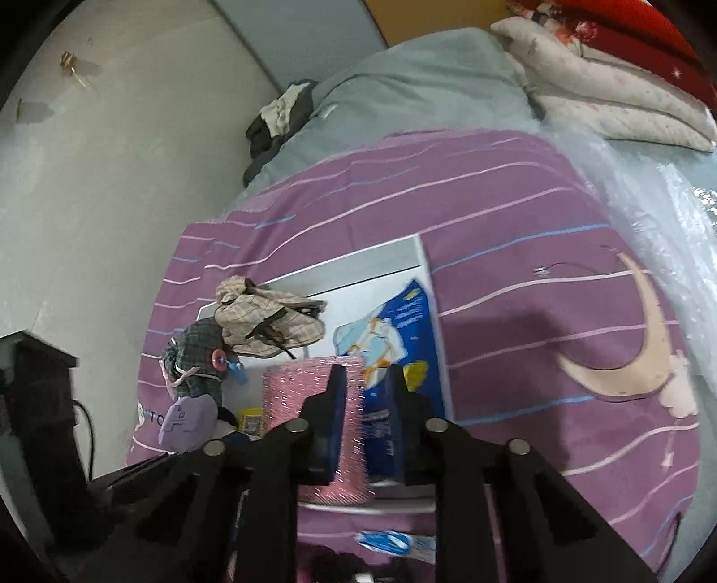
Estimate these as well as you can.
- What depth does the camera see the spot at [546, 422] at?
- In camera coordinates, the spot at [546, 422] has a depth of 12.7 cm.
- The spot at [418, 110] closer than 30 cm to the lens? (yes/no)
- no
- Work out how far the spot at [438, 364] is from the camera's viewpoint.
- Along the camera's viewing axis, the spot at [438, 364] is 15.7 cm out.
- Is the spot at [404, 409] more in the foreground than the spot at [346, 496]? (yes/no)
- yes
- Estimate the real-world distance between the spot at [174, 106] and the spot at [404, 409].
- The spot at [174, 106] and the spot at [404, 409] are 79.1 cm apart.
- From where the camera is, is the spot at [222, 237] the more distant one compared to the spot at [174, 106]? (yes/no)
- no
